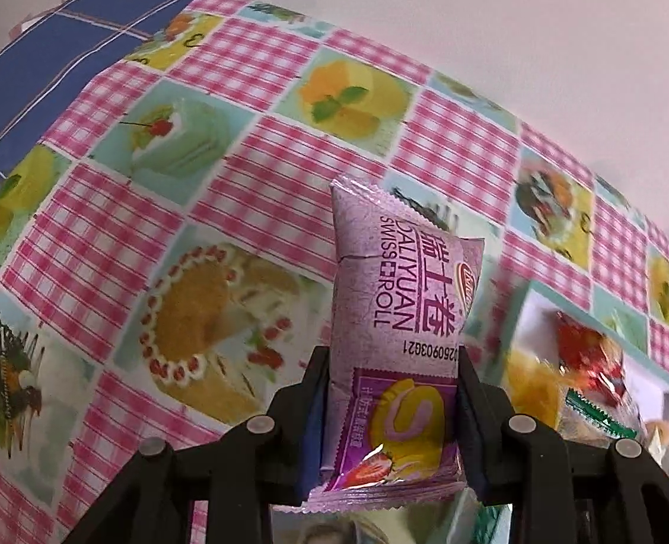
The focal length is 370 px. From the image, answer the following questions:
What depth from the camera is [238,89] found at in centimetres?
30.2

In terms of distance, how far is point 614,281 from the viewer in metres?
0.319

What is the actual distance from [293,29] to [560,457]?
0.426 m

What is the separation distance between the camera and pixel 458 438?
0.089 m

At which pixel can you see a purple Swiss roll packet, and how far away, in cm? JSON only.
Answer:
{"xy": [400, 307], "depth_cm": 9.2}

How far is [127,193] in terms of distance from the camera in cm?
24.1

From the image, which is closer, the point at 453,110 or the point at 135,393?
the point at 135,393

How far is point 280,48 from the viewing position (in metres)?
0.328

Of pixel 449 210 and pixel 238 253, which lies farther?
pixel 449 210

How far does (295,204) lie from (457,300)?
190 millimetres

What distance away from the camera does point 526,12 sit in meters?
0.263

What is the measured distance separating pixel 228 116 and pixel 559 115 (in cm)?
36.2

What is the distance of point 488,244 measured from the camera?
0.966 ft

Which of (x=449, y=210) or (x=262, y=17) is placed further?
(x=262, y=17)

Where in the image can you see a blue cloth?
[91,22]

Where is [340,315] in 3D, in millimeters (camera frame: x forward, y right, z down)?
(96, 2, 12)

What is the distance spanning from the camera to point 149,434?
186mm

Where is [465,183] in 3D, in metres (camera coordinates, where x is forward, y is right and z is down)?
(0.312, 0.119, -0.081)

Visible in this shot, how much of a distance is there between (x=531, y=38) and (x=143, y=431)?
0.476 meters
